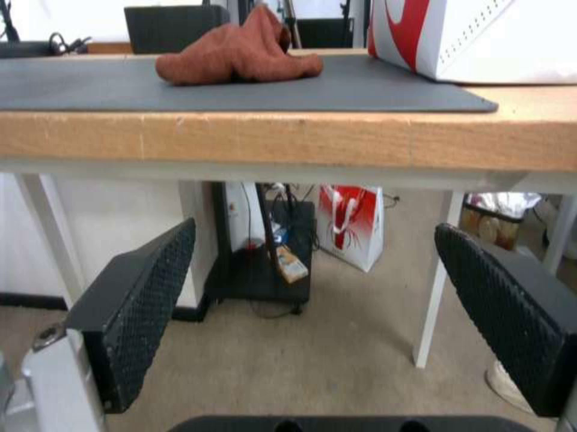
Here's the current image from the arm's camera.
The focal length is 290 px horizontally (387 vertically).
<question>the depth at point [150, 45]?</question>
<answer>72.5cm</answer>
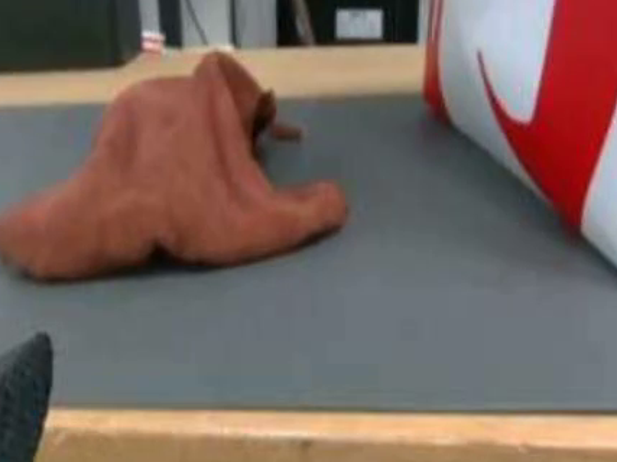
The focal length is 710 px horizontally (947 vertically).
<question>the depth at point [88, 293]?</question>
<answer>28.7cm</answer>
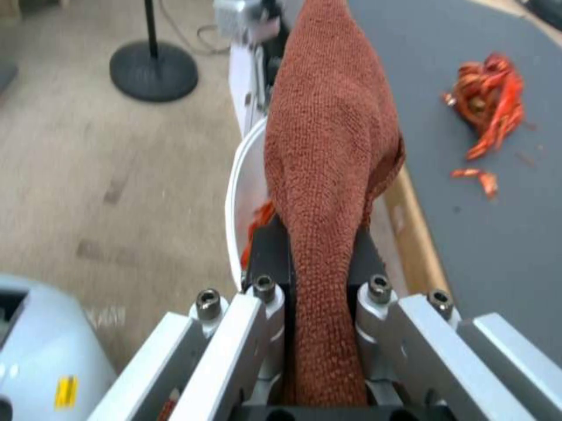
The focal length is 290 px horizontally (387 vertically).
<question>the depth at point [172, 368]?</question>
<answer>6.7cm</answer>
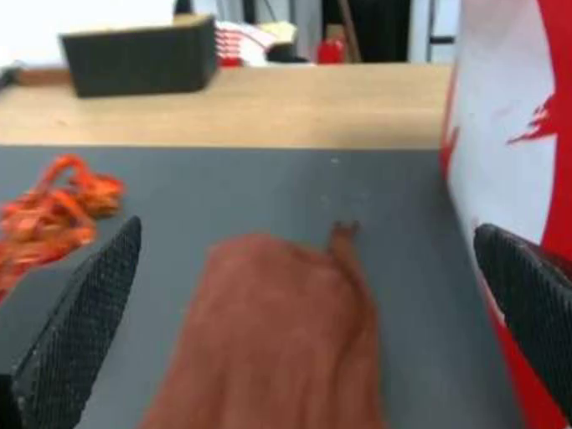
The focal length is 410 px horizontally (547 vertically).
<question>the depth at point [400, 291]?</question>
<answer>30.6cm</answer>
